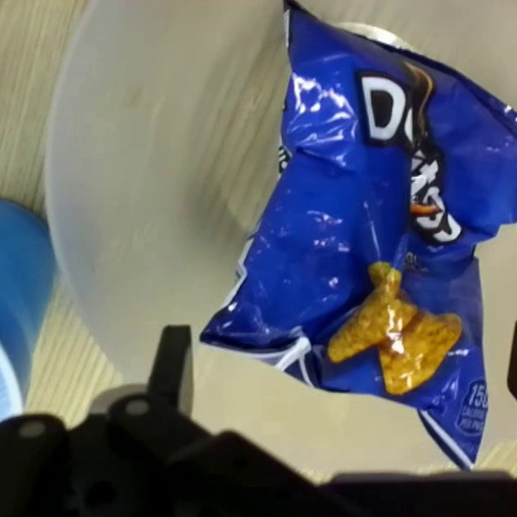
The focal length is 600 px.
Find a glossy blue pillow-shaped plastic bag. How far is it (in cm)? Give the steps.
Position in the image: (410, 152)
Edge pixels: (340, 391), (424, 57)
Size in pixels = √((424 - 340)² + (391 - 57)²) = 344 px
Physical size ≈ 11.0 cm
Distance = focal length × physical size / size in pixels = 600 × 11.0 / 344 = 19.2 cm
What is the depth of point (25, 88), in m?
0.249
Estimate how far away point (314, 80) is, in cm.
17.5
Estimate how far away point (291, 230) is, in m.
0.186
